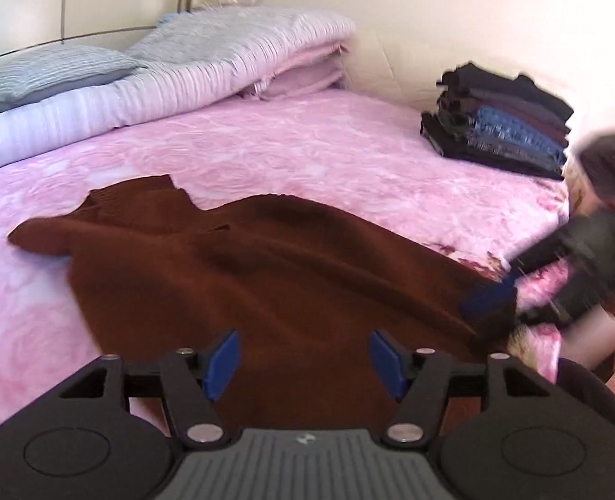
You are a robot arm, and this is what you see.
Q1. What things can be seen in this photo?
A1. Brown cloth, pink bedspread, folded clothes, pillow, rolled bedding, grippers

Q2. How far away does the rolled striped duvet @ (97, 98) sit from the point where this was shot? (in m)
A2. The depth is 0.544 m.

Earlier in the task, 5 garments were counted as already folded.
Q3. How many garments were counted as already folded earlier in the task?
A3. 5 garments

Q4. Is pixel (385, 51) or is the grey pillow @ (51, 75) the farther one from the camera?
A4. Pixel (385, 51) is the farther one.

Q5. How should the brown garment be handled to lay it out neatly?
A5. Grip the edges and smooth gently

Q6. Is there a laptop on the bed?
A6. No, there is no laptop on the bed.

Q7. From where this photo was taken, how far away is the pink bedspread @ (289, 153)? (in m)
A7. Its depth is about 0.581 m.

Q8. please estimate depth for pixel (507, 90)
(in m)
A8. Roughly 0.587 m.

